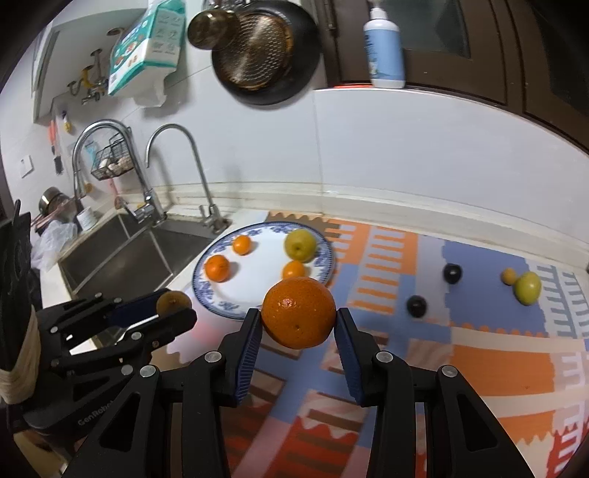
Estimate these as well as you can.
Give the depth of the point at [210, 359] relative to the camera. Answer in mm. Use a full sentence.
The distance from the camera to the point at [210, 359] is 75 mm.

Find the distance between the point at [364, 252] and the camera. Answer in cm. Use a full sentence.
The range from the camera to the point at [364, 252] is 34.9 cm.

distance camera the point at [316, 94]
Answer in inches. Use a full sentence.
The point at [316, 94] sits 12.7 in from the camera.

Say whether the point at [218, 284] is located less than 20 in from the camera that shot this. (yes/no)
yes

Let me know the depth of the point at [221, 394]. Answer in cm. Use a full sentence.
The point at [221, 394] is at a depth of 6.3 cm.

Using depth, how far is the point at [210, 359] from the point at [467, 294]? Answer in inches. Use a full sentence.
A string stretched from the point at [210, 359] to the point at [467, 294] would measure 12.7 in.

